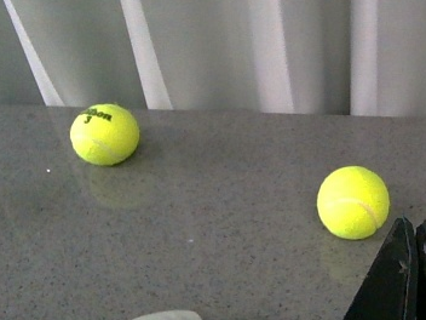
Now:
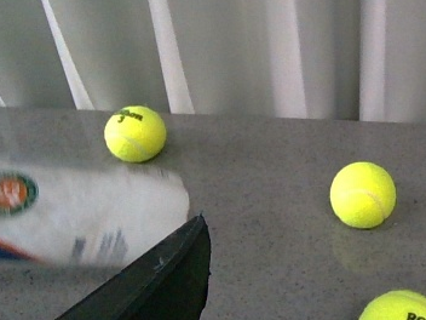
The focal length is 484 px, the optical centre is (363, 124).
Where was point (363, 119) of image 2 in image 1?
[354, 113]
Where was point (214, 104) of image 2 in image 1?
[194, 99]
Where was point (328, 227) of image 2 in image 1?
[316, 237]
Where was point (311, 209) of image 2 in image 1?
[297, 216]
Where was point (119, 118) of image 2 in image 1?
[85, 118]
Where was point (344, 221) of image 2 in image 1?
[333, 232]
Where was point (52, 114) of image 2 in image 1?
[19, 112]
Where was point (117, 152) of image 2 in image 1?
[85, 155]
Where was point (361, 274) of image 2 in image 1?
[351, 293]
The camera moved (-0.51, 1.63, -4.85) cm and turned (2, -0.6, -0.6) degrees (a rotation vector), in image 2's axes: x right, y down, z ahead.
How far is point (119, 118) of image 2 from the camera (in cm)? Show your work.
Same point in image 1: (85, 118)
Lens distortion: small
Without the rotation = (85, 118) rotated by (-2, 0.6, 0.6) degrees = (92, 132)
Disparity in x = 92 - 119 = -27 px
Pixels from centre = 92 - 363 = -271 px
Depth = (focal length · move right - pixels from centre · move ahead) / disparity = (484 · (-0.51) - (-271) · (-4.85)) / (-27) = (-246.84 - 1314.35) / (-27) = -1561.19 / (-27) = 57.8 cm
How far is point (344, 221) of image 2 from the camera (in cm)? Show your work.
Same point in image 1: (333, 232)
Lens distortion: small
Without the rotation = (333, 232) rotated by (-2, 0.6, 0.6) degrees = (337, 250)
Disparity in y = 250 - 221 = 29 px
Pixels from centre = 250 - 124 = 126 px
Depth = (focal length · move down - pixels from centre · move ahead) / disparity = (484 · 1.63 - 126 · (-4.85)) / 29 = (788.92 - (-611.1)) / 29 = 1400.02 / 29 = 48.3 cm
